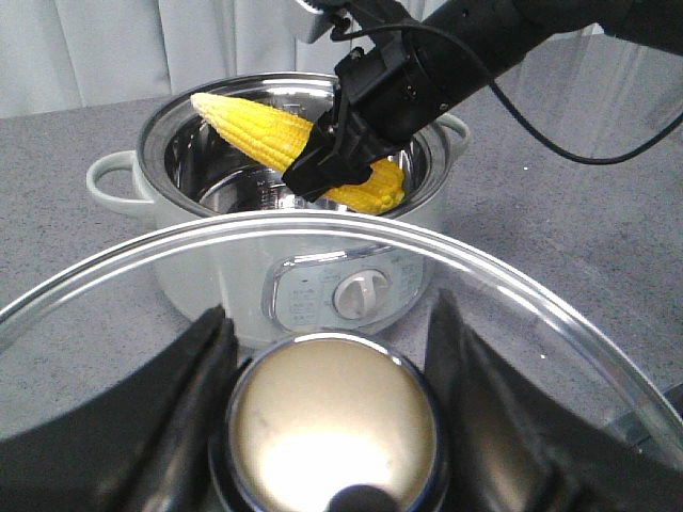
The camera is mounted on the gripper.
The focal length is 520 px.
> As seen in the photo, which lies farther from the camera: the surface at 642,171 or the yellow corn at pixel 261,131?
[A] the yellow corn at pixel 261,131
[B] the surface at 642,171
B
> Camera-to-pot at pixel 203,266 range?
[A] 34.3cm
[B] 135.4cm
[C] 68.1cm
A
> What is the distance between the camera and the surface at 374,258?
[A] 33.5cm
[B] 18.0cm
A
